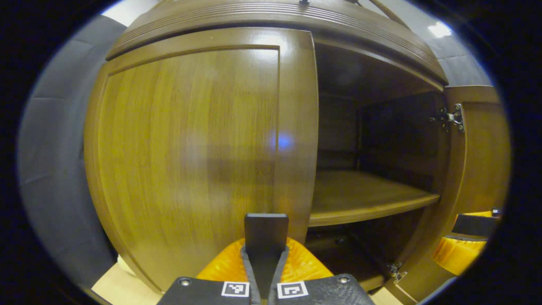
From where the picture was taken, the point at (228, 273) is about 73mm away.
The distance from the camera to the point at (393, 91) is 271mm.
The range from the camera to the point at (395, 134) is 345mm.
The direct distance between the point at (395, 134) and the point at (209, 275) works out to 480mm.
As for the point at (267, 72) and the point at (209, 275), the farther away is the point at (267, 72).
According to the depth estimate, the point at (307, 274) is 71mm from the camera.
